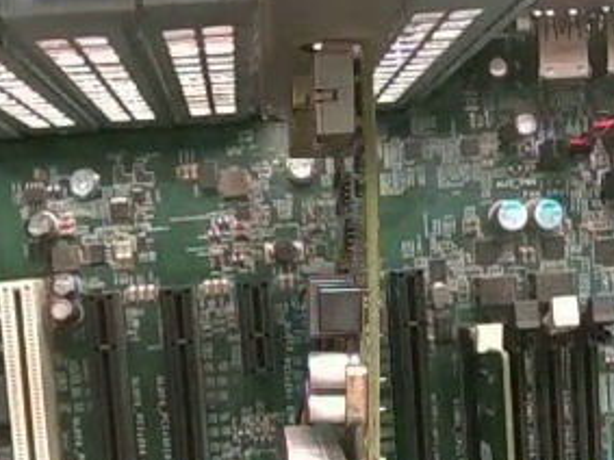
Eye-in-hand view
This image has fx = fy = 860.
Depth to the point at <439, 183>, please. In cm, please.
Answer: 23.8 centimeters
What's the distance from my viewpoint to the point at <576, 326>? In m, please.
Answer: 0.222 meters
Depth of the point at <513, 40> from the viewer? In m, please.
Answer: 0.231 meters
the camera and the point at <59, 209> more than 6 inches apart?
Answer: yes
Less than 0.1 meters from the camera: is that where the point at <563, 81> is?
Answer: no
